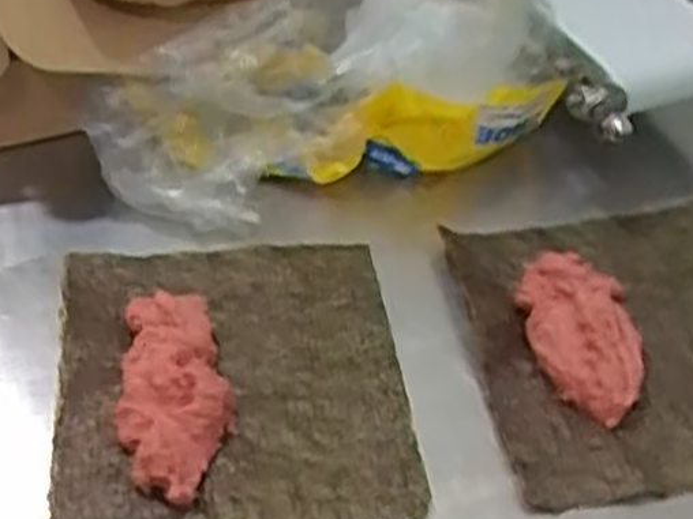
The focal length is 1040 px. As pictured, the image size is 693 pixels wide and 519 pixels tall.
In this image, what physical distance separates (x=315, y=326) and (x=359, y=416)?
62mm

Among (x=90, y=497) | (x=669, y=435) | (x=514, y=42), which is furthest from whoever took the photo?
(x=514, y=42)

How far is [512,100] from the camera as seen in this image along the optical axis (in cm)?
65.3

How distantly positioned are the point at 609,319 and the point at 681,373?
0.054 meters

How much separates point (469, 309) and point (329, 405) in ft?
0.345

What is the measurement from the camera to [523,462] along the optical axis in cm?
54.1

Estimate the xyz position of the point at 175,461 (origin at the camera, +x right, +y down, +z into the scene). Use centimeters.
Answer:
(-8.2, 9.7, 49.8)

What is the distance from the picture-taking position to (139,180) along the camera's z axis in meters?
0.643

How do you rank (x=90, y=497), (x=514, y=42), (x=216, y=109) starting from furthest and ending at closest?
1. (x=514, y=42)
2. (x=216, y=109)
3. (x=90, y=497)

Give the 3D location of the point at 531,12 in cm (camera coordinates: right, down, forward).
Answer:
(12.1, -16.1, 68.6)

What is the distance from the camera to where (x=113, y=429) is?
519 mm

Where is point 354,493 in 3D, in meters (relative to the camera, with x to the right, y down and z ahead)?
(0.004, 0.116, 0.516)

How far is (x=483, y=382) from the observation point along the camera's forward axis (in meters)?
0.570

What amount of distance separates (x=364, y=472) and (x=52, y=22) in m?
0.368

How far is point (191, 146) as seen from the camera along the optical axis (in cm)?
63.4

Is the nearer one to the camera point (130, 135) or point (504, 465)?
point (504, 465)

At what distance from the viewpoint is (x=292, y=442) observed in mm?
529

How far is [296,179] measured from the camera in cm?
65.7

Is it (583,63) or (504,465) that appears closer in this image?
(504,465)

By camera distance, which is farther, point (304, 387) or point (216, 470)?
point (304, 387)

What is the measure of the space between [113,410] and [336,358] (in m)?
0.123

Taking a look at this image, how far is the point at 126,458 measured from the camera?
506 millimetres

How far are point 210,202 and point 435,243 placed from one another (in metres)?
0.146
